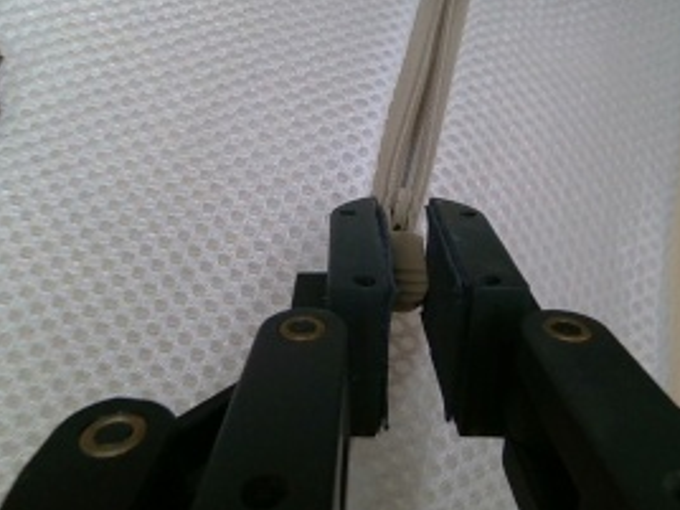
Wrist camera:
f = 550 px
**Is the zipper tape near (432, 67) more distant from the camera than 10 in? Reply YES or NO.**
NO

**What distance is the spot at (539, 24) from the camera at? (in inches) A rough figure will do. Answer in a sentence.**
Seen from the camera, the spot at (539, 24) lies at a depth of 7 in.

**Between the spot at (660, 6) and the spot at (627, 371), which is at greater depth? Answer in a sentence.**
Of the two, the spot at (660, 6) and the spot at (627, 371), the farther is the spot at (660, 6).

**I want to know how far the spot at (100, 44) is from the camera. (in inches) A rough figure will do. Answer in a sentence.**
From where the picture was taken, the spot at (100, 44) is about 6 in away.

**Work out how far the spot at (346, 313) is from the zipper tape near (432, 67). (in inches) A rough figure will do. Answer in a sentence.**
The Euclidean distance from the spot at (346, 313) to the zipper tape near (432, 67) measures 4 in.

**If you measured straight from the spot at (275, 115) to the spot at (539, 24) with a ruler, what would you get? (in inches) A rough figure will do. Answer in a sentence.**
The spot at (539, 24) lies at a distance from the spot at (275, 115) of about 4 in.

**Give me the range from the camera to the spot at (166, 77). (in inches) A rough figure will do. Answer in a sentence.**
The distance between the camera and the spot at (166, 77) comes out to 6 in.

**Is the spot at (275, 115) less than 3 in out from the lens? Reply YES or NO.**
NO

